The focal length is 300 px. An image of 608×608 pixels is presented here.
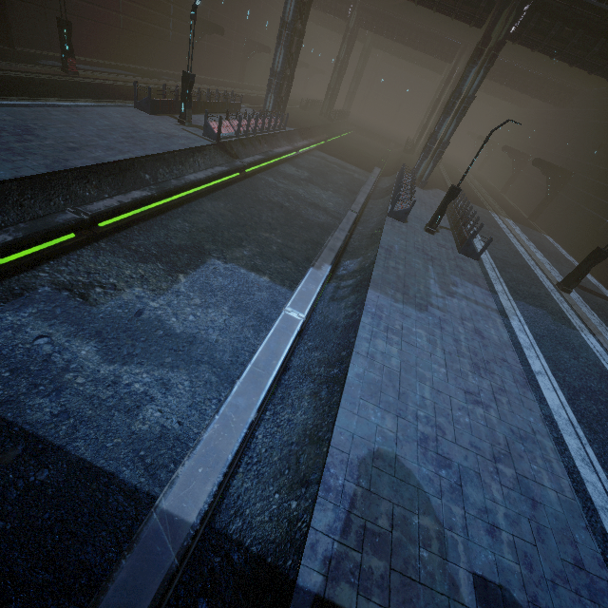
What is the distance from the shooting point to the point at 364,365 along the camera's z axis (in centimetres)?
691

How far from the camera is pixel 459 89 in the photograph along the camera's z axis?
69.1 ft

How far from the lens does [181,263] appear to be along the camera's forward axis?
9.40m

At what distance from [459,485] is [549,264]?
1989 cm

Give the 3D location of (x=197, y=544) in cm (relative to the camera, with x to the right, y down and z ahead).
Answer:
(-157, 353, 446)

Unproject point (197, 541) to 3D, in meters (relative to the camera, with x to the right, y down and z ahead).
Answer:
(-1.54, 3.41, 4.37)

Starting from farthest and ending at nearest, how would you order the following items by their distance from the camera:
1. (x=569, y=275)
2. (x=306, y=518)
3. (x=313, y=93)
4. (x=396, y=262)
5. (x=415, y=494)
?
(x=313, y=93), (x=569, y=275), (x=396, y=262), (x=415, y=494), (x=306, y=518)

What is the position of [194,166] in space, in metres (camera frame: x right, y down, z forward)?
(-5.31, -6.65, 14.72)

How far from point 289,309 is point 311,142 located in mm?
24146

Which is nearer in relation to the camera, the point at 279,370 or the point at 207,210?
the point at 279,370

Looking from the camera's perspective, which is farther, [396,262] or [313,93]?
[313,93]

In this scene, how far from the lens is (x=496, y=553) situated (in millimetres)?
4668

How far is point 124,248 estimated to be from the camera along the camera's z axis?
9.09 metres

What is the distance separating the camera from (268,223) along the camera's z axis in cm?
1348

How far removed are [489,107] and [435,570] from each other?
8542cm

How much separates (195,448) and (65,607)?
213cm

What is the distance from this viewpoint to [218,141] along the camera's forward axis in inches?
656

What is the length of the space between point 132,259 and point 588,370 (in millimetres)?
14967

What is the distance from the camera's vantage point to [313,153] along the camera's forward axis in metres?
27.5

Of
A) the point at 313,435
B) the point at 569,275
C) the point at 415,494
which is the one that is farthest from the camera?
the point at 569,275

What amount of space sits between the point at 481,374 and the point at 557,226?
2728cm

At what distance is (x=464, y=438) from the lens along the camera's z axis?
620cm

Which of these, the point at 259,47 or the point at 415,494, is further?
the point at 259,47
